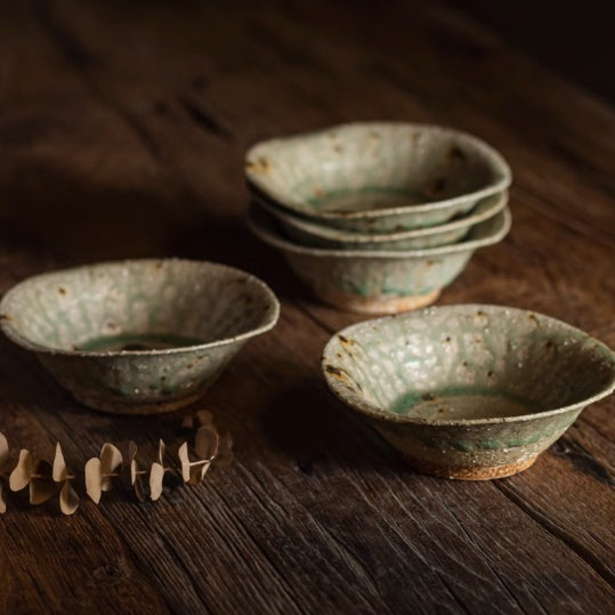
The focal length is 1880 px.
Is the distance from the camera to the ceramic bowl seen at (378, 175) smaller than the distance from the camera to the surface at (356, 433)?
A. No
B. Yes
A
What's the as-the-crow-flies distance from the stacked ceramic bowl seen at (378, 209) to the ceramic bowl seen at (378, 175)?
A. 6.5 cm
B. 4.0 cm
A
Between the bowl foot ring seen at (474, 470) and the stacked ceramic bowl seen at (378, 209), how much farther out is the latter?
A. 15.4 cm
B. 29.6 cm
A
